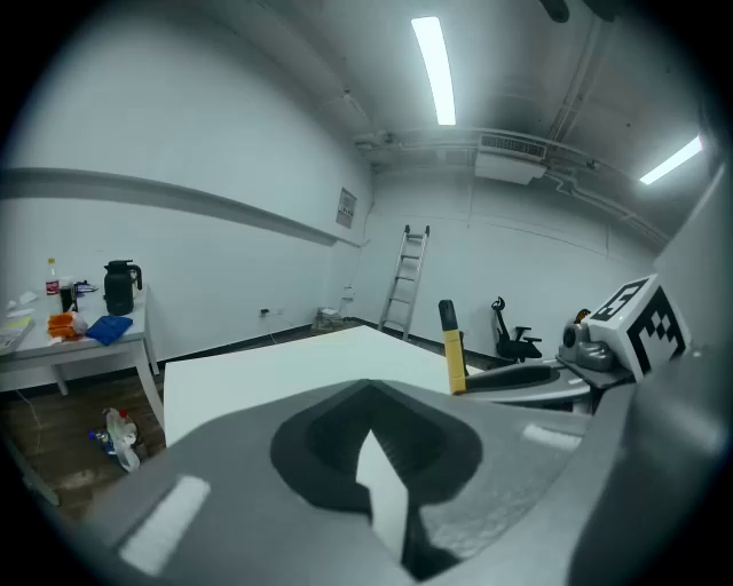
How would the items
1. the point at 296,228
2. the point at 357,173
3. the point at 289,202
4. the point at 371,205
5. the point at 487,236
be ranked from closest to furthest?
the point at 289,202 < the point at 296,228 < the point at 487,236 < the point at 357,173 < the point at 371,205

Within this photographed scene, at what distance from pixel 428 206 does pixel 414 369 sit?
264.7 cm

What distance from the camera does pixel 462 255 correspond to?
2.293 meters

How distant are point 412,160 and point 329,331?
2930mm

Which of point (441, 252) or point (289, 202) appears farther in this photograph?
point (441, 252)

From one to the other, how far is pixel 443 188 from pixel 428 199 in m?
0.305

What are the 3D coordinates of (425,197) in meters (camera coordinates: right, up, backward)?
(0.919, 1.537, -2.480)

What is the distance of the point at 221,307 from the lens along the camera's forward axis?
4.294ft

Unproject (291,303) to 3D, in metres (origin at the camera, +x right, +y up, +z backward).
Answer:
(-0.947, -0.131, -2.038)

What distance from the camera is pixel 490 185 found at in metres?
2.034

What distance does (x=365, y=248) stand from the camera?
9.663ft

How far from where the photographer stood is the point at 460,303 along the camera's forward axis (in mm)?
2313

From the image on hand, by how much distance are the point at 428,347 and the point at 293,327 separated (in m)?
1.932

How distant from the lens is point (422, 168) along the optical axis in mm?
2466

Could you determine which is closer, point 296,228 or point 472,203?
point 296,228

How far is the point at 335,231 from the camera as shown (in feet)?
7.715

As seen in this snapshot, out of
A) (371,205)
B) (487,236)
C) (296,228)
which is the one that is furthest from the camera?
(371,205)

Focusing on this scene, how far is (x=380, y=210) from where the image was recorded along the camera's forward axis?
2.822 metres

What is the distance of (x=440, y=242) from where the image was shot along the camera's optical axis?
2.417 meters

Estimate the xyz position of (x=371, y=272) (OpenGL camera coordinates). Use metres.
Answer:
(0.064, 0.346, -2.897)

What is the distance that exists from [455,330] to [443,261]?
2556 millimetres

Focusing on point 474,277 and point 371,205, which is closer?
point 474,277

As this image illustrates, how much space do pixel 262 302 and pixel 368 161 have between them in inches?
109.18
